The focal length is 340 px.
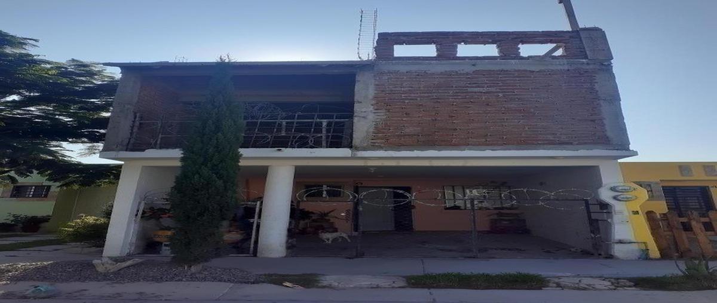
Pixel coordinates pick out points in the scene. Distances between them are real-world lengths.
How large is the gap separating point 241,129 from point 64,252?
6844mm

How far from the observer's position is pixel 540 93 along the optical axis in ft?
28.0

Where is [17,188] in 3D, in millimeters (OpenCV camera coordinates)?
(-21474, 2330, 21109)

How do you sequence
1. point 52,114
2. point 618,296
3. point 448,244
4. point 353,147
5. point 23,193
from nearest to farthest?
1. point 618,296
2. point 353,147
3. point 448,244
4. point 52,114
5. point 23,193

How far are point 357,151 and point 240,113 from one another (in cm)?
287

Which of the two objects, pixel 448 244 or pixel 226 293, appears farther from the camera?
pixel 448 244

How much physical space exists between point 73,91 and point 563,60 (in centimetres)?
1591

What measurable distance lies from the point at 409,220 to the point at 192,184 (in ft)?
31.2

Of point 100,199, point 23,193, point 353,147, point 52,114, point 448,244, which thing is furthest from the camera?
point 23,193

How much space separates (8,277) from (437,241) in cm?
1002

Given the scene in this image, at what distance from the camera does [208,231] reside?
609cm

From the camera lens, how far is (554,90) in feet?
28.0

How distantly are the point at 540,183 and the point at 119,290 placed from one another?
11.6 m

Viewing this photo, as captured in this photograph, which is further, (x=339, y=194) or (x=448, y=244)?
(x=339, y=194)

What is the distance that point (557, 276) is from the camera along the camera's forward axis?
5848 millimetres

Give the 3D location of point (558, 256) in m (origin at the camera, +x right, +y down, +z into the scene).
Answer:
(4.82, 2.52, 8.08)

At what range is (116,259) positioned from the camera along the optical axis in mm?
7551

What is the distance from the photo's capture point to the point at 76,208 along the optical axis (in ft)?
54.4

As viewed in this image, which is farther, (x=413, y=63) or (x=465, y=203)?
(x=465, y=203)

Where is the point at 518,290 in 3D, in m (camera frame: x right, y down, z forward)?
(2.44, 2.11, 5.10)

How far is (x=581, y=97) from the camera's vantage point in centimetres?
844

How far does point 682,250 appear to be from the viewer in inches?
296

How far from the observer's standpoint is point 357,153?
818 centimetres
